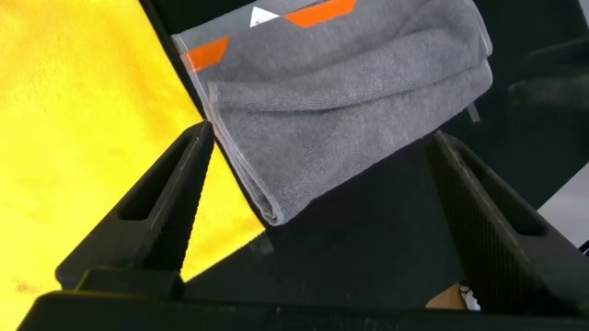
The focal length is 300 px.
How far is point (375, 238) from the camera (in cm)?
32.3
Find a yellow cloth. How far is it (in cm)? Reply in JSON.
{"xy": [97, 107], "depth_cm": 23.6}
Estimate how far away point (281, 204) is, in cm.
25.7
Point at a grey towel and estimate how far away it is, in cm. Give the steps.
Pixel: (326, 93)
Edge pixels: (315, 26), (394, 151)
Span in pixels = sqrt((394 - 315)^2 + (151 - 26)^2) = 148 px
True span: about 15.6 cm
Distance from the camera = focal length * true span / span in pixels = 300 * 15.6 / 148 = 31.6 cm
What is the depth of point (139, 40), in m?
0.25
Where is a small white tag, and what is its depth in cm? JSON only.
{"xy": [262, 15], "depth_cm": 28.1}
